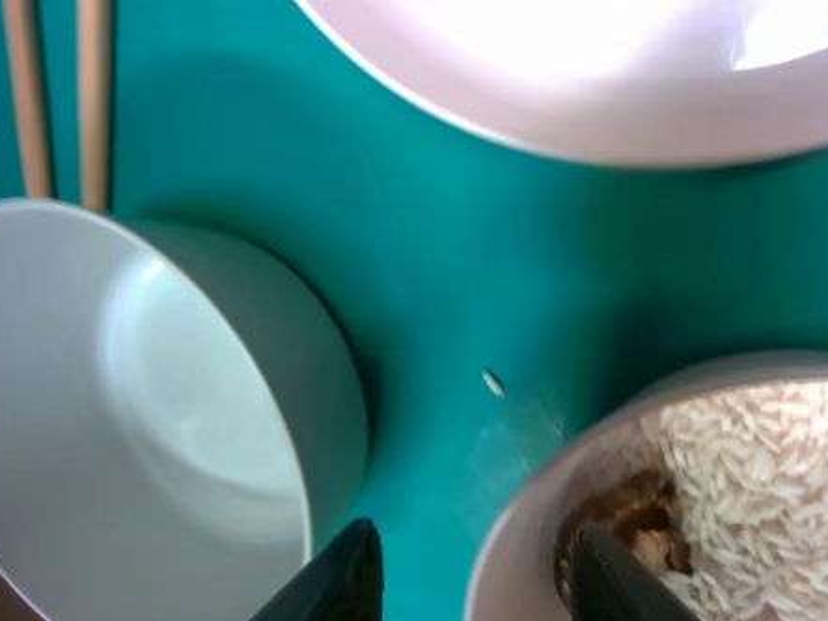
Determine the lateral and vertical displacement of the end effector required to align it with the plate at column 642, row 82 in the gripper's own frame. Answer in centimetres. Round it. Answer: 3 centimetres to the right, 7 centimetres up
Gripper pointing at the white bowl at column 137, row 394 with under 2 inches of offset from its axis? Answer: no
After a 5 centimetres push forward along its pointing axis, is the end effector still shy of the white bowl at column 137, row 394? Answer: yes
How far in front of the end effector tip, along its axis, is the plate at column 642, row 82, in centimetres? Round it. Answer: 6 centimetres
